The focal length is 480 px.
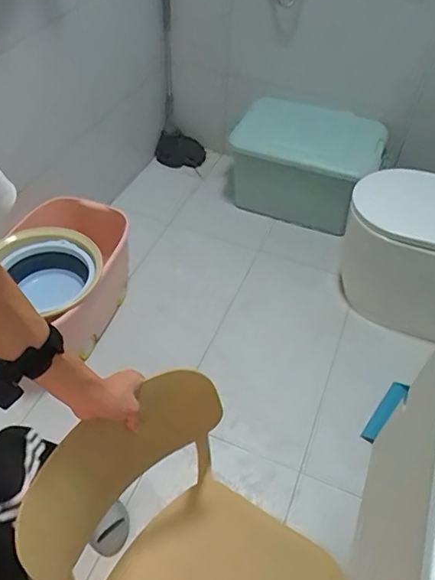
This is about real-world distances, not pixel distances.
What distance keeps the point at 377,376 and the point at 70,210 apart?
110.0 centimetres

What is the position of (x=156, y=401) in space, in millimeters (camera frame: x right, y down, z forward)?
(-88, 161, 695)

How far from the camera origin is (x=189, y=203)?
1.831m

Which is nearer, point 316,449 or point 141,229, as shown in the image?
point 316,449

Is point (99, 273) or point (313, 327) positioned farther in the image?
point (313, 327)

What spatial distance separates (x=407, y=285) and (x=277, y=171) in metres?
0.570

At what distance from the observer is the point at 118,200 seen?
185.1 cm

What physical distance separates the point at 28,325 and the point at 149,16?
128.7 centimetres

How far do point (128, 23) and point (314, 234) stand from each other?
901mm

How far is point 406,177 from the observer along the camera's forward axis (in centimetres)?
162.8

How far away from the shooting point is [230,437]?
1.346 metres

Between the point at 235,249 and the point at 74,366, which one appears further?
the point at 235,249

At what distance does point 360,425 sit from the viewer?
4.987 feet

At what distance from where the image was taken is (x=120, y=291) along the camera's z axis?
1.455 meters

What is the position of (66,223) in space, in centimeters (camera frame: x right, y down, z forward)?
(-46.0, -20.5, 146.7)

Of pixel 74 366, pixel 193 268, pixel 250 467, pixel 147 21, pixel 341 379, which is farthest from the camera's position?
pixel 193 268

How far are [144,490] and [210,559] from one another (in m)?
0.509

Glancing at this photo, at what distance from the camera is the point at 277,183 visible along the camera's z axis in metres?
1.668

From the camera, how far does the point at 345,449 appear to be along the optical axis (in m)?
1.525

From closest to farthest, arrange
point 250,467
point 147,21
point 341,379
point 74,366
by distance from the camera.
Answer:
point 74,366, point 250,467, point 147,21, point 341,379

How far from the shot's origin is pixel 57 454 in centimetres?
61.1

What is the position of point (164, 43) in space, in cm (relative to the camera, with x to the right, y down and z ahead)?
(-17.4, -81.3, 159.0)

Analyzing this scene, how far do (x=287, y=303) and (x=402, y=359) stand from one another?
41.9 cm
